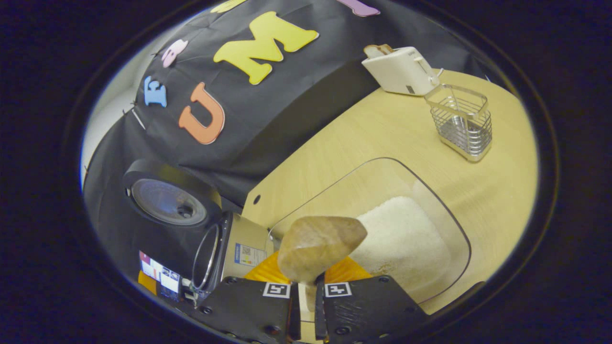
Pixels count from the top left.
the rice tray at column 430, row 200 observed depth ... 187mm
point column 423, row 241 observed depth ... 147mm
point column 339, row 177 depth estimate ... 387mm
less depth (point column 387, row 158 vs point column 357, row 101) ... Point column 387, row 158
distant one of point column 330, row 143, point column 281, row 150 ... Point column 281, row 150
camera-to-point column 251, row 116 distance ... 578mm
straight-line distance the rice tray at column 430, row 200 to point column 357, row 101 ... 531mm
